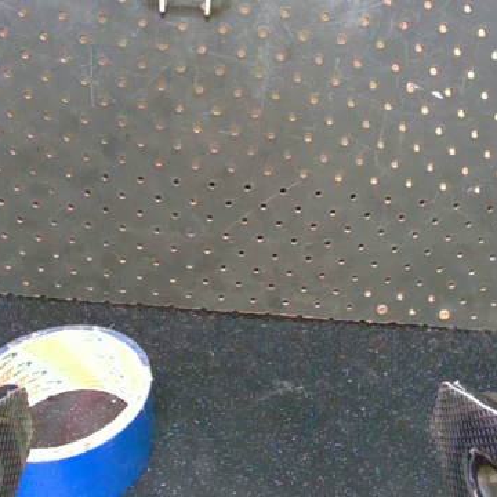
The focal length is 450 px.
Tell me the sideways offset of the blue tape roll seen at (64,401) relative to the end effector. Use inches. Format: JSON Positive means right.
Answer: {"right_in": -4.3}
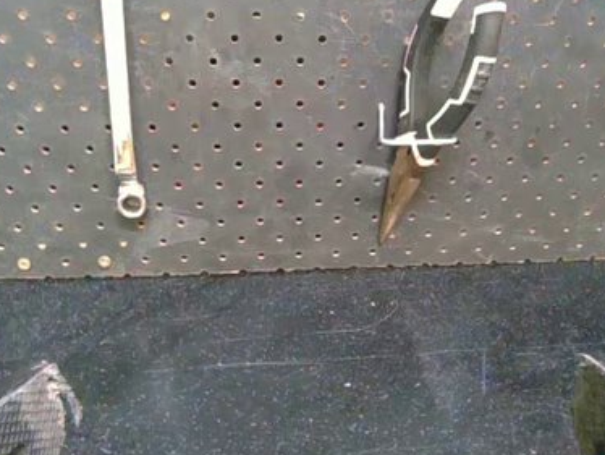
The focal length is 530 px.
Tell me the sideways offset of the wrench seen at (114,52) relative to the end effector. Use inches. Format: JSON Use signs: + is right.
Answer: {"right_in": -4.8}
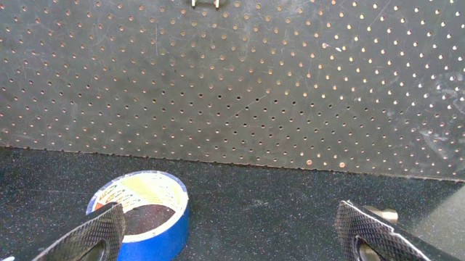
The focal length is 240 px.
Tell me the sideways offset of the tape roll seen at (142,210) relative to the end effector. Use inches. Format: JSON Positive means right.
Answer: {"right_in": -4.3}
